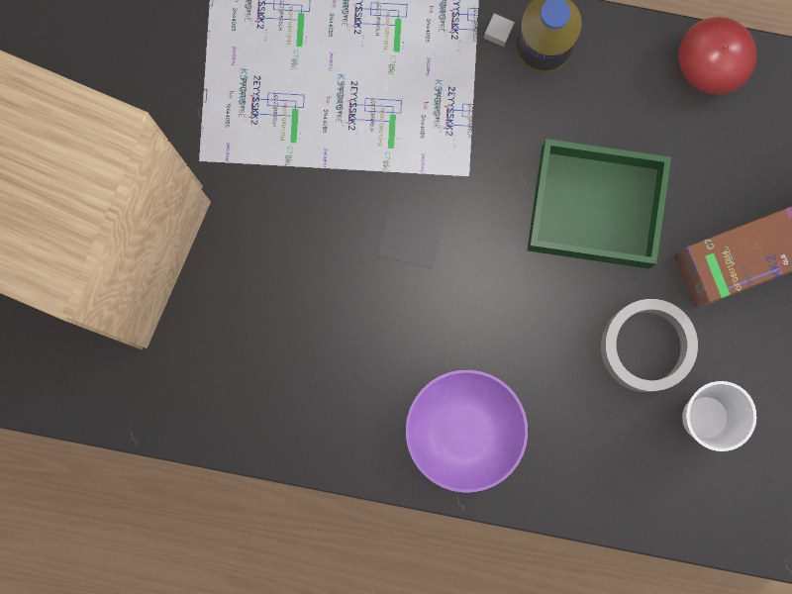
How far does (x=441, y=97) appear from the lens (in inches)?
82.37

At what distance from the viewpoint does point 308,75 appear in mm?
2094

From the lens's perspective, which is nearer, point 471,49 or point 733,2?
point 471,49

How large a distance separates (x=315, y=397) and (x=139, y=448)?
0.20 metres

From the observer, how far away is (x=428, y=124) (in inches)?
82.28

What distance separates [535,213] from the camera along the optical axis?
2.02m

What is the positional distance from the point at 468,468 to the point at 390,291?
0.691 feet

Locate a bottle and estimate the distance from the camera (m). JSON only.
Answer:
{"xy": [547, 35], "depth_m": 1.962}

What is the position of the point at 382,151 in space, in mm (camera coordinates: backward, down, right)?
(-2088, -159, -15)

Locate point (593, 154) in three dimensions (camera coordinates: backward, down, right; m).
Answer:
(-2.050, -0.153, 0.213)

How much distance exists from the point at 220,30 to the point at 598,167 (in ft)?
1.46

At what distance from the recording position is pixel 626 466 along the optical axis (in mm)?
2061

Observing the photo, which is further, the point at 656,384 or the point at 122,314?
the point at 656,384

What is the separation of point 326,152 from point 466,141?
155 millimetres

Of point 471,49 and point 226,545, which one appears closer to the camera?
point 471,49

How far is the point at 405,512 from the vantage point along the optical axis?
286.3 centimetres

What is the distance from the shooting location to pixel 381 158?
2.09 m

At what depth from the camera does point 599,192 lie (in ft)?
6.83
